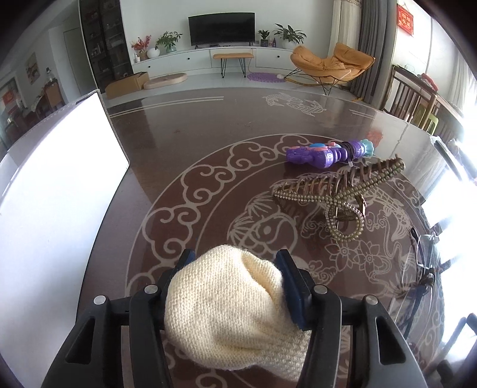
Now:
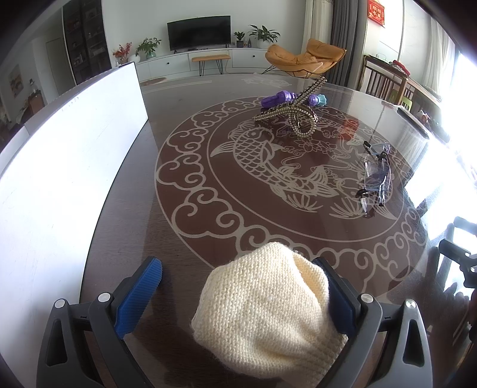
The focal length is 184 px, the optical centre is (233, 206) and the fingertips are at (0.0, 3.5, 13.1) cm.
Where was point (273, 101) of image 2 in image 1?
[305, 163]
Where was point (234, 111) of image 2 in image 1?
[245, 168]
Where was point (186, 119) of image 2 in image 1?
[175, 179]
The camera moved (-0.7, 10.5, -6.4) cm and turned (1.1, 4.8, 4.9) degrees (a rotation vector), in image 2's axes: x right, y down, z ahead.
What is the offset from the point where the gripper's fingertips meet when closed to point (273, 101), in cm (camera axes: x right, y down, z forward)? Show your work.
Match in image 1: (305, 163)
Lens distortion: too large to triangulate
Estimated depth ≈ 22.0 cm
Right of the camera ≈ 5.4 cm
Down from the camera ≈ -14.6 cm
Offset = (right, down, depth) − fingertips = (5.4, -14.6, 22.0) − (0.0, 3.5, 13.1) = (5.4, -18.1, 8.9) cm
Would the fingertips close on that exact spot? no
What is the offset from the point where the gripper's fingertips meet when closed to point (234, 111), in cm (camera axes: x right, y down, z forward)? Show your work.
Match in image 1: (245, 168)
Lens distortion: too large to triangulate
Estimated depth ≈ 24.1 cm
Right of the camera ≈ 0.1 cm
Down from the camera ≈ -13.8 cm
Offset = (right, down, depth) − fingertips = (0.1, -13.8, 24.1) − (0.0, 3.5, 13.1) = (0.1, -17.3, 11.0) cm
Would the fingertips close on that exact spot? no
